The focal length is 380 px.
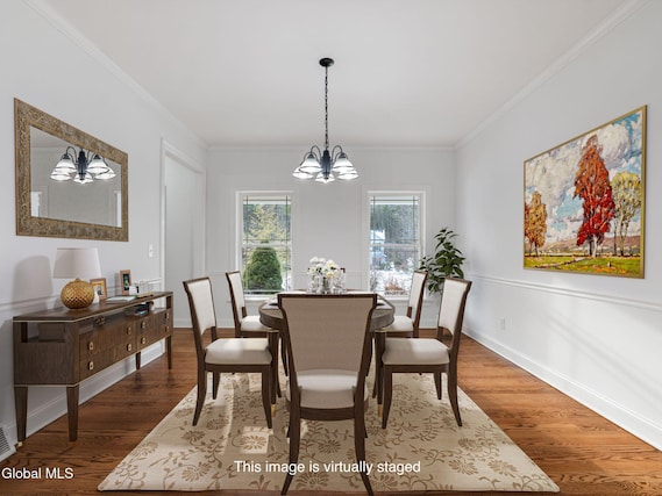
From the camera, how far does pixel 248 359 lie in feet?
8.27

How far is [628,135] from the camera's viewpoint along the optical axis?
8.37 feet

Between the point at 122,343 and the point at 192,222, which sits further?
the point at 192,222

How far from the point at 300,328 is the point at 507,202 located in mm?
3273

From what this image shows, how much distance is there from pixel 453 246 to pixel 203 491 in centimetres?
465

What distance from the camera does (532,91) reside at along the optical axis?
3.71 m

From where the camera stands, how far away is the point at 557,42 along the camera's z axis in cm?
295

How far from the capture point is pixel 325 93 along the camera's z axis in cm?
382

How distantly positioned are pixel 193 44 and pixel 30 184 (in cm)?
156

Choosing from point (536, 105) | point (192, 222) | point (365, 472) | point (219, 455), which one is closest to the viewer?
point (365, 472)

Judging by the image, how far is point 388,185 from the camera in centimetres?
585

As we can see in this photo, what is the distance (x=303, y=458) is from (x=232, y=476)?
1.32ft

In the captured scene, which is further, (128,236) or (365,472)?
(128,236)

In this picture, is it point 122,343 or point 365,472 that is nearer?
point 365,472

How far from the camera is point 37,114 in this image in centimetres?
249

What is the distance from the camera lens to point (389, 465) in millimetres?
2100

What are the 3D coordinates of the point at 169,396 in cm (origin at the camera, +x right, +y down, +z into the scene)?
(-134, 123, 309)

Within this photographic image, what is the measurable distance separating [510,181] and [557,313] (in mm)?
1568

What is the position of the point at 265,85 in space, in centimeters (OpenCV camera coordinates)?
(-64, -159, 366)

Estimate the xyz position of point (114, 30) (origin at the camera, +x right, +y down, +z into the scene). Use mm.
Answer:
(-1605, -1613, 2769)

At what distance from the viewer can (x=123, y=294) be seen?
334cm

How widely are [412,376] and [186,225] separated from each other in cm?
407

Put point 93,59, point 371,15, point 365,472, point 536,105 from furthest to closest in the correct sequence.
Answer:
point 536,105 → point 93,59 → point 371,15 → point 365,472
